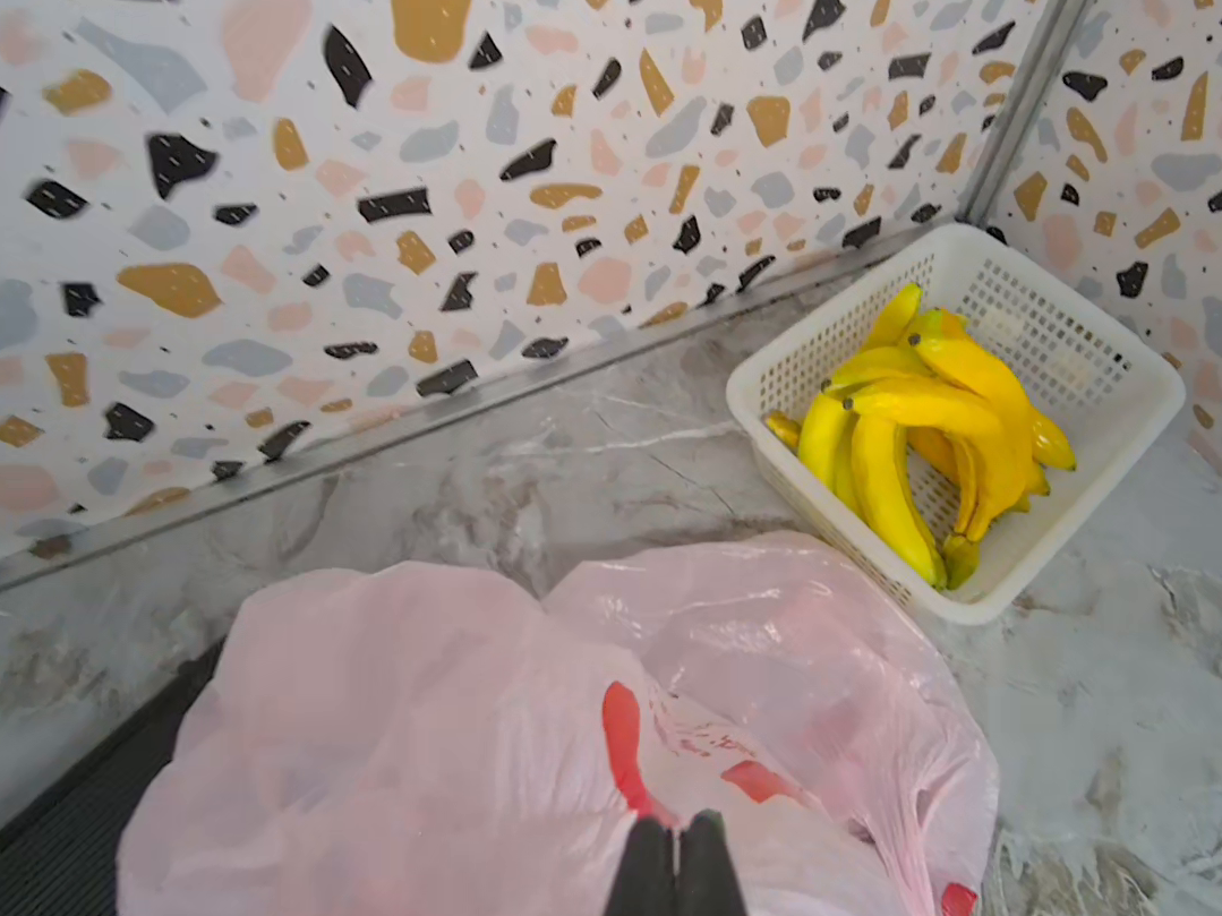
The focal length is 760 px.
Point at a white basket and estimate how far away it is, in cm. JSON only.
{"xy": [1091, 371], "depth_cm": 70.3}
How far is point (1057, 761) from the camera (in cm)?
58.4
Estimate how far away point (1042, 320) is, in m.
0.73
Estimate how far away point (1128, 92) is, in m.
0.75
